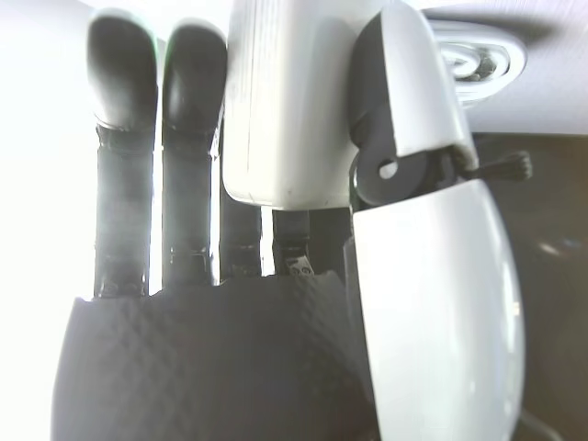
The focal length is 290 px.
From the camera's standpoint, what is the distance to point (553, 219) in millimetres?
554

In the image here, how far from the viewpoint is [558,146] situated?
1.791 ft

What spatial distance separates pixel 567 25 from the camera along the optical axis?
184mm

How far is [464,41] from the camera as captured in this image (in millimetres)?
185

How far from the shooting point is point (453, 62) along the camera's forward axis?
20.4cm

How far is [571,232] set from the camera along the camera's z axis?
547 mm
